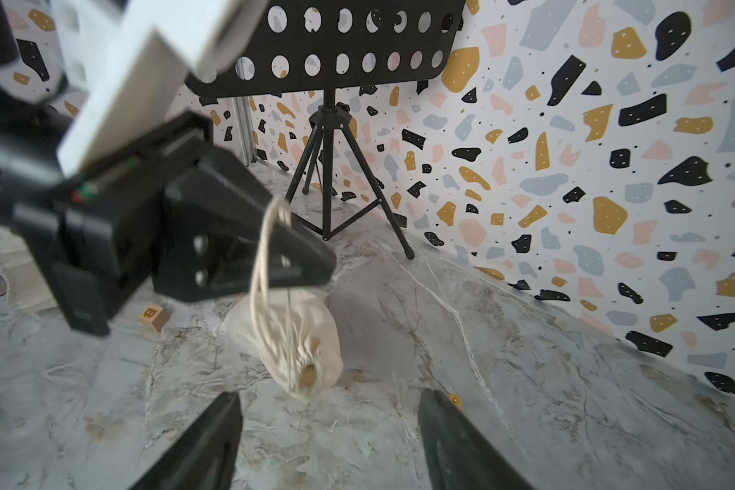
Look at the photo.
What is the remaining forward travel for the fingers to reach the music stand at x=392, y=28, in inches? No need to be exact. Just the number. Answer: 15
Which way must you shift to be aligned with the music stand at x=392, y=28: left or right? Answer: right
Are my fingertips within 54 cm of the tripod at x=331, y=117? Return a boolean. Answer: true
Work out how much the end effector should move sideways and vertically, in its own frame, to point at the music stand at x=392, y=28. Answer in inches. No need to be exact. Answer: 3 right, 7 up
